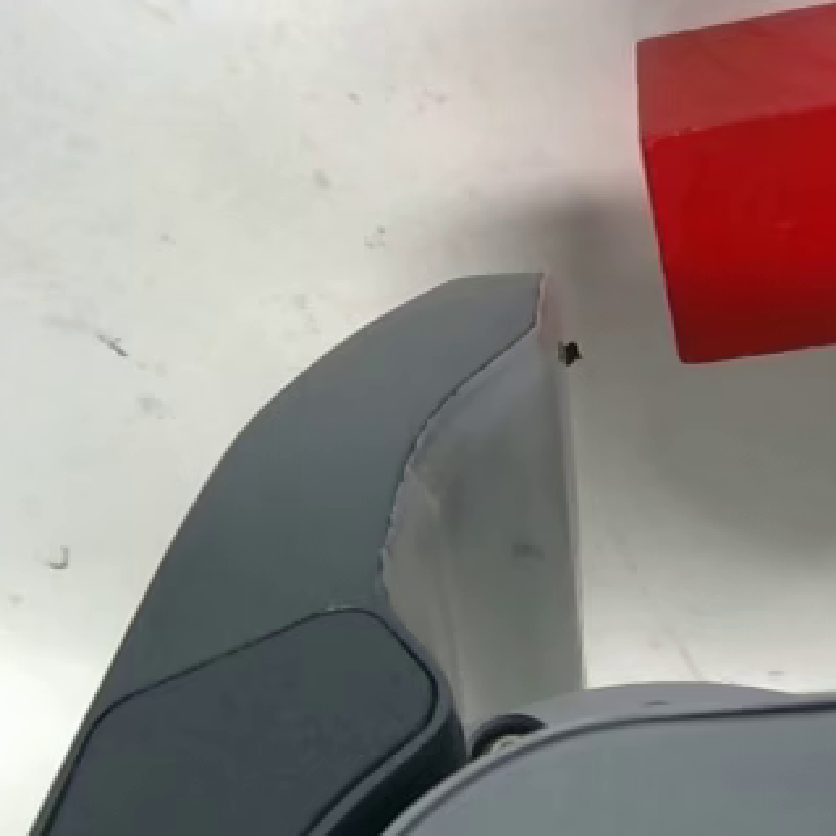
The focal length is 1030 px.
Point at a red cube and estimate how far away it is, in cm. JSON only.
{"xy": [790, 171], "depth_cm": 14.0}
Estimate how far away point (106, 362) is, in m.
0.22
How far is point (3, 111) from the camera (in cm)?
18.5
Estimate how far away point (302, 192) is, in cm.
19.3
